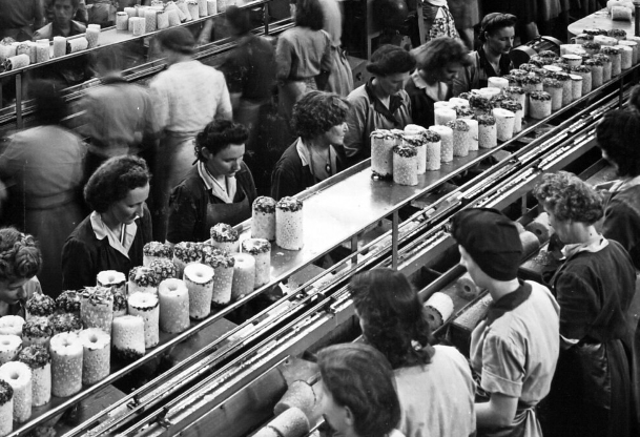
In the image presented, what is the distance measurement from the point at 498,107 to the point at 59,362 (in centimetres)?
250

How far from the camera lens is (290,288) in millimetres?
3143

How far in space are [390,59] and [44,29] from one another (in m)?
2.72

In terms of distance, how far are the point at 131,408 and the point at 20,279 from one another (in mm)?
689

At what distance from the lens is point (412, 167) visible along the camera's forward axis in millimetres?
3511

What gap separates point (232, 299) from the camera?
9.46ft

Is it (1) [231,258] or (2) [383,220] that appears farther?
(2) [383,220]

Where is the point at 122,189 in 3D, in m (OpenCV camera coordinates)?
(-0.72, -0.11, 3.24)

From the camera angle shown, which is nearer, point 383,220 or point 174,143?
point 383,220

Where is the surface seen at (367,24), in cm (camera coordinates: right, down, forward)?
(37, -151, 689)

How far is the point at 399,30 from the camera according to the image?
23.0 ft

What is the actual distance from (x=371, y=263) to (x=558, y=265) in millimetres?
759

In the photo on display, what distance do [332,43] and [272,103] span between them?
59cm

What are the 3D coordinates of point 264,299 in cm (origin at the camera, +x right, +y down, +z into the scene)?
(-19, 28, 305)

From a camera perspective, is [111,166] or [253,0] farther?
[253,0]

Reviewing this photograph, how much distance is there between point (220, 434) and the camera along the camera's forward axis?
2.54 meters

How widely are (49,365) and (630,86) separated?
13.6ft

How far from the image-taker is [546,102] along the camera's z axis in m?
4.33

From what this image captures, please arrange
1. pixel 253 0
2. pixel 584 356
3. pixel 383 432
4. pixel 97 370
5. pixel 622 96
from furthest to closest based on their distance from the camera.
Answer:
pixel 253 0, pixel 622 96, pixel 584 356, pixel 97 370, pixel 383 432

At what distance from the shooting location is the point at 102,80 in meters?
5.14

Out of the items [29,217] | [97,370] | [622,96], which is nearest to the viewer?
[97,370]

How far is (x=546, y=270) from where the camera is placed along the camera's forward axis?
3.48m

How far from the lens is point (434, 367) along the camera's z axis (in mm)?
2372
